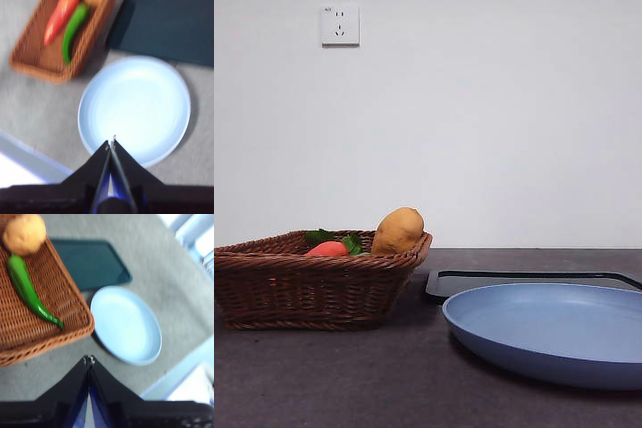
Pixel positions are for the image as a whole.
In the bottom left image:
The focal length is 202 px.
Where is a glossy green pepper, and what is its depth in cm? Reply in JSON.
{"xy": [28, 289], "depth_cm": 35.5}
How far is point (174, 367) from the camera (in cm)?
50.2
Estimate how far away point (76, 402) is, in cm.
8.6
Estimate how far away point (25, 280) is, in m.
0.358
